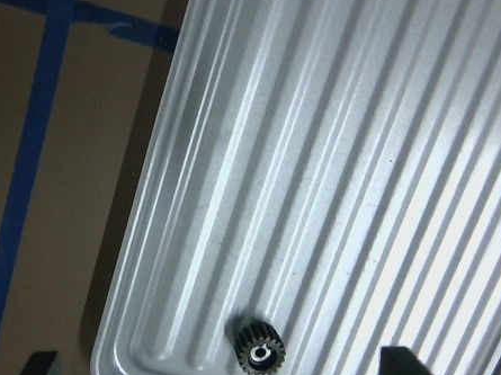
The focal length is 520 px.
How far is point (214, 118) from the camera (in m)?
0.22
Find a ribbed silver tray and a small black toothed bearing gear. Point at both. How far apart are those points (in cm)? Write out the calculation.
Ribbed silver tray: pixel (337, 192), depth ≈ 22.9 cm
Small black toothed bearing gear: pixel (259, 346), depth ≈ 23.7 cm
Difference in the image plane ≈ 7.7 cm
Depth difference = 23.7 - 22.9 = 0.8 cm
Distance = √(difference in the image plane² + depth difference²) = √(7.7² + 0.8²) = 7.7 cm
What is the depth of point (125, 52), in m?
0.22
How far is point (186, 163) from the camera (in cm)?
22.5
